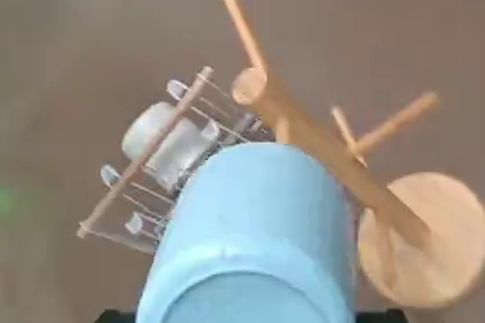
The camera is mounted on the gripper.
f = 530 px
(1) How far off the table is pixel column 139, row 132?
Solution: 6.4 inches
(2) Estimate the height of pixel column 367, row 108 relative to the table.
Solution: 0.0 inches
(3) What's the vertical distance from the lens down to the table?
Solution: 21.9 inches
